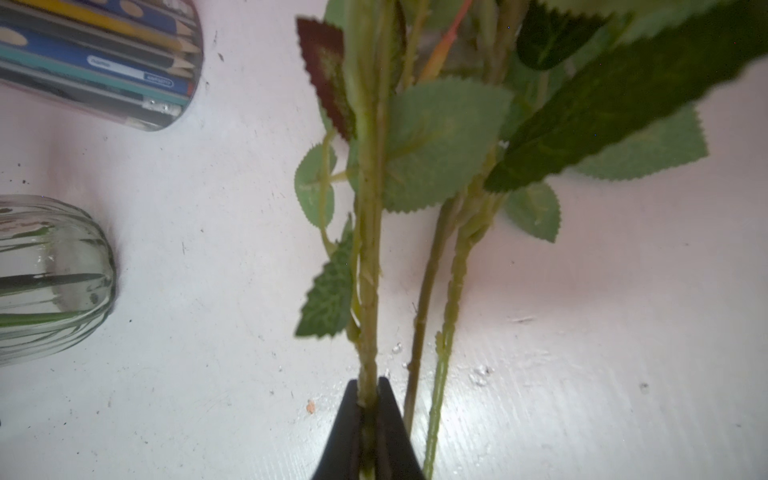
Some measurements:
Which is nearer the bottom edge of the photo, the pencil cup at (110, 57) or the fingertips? The fingertips.
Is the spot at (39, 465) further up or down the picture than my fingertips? Down.
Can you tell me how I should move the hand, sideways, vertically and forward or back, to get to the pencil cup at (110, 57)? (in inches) 4.9 inches left, 4.1 inches up and 3.4 inches forward.
